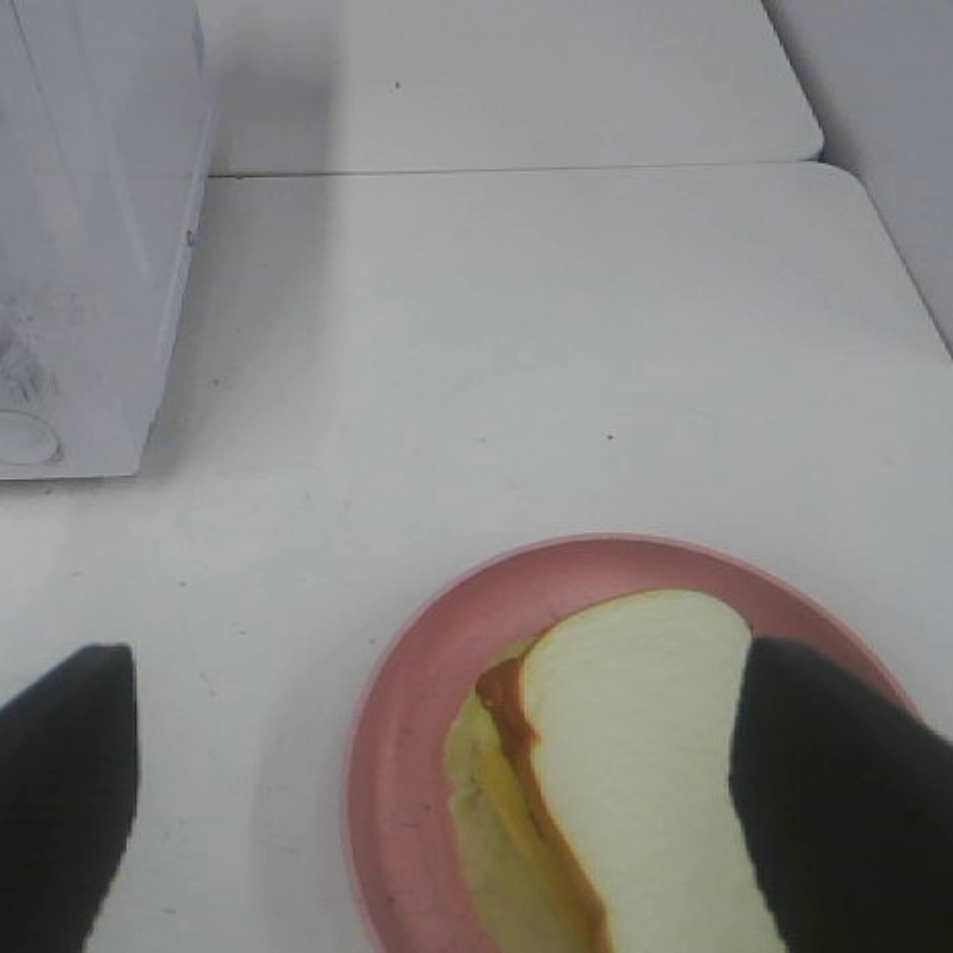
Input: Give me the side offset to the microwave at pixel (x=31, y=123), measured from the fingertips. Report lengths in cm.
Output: Left by 12.7 centimeters
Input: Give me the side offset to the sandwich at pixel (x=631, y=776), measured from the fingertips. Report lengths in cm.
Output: Right by 6.6 centimeters
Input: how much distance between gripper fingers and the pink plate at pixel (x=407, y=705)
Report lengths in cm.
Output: 27.5 centimeters
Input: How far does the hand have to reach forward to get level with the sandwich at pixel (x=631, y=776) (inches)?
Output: 6.6 inches
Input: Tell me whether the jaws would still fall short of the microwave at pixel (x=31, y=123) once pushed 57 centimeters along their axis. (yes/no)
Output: No
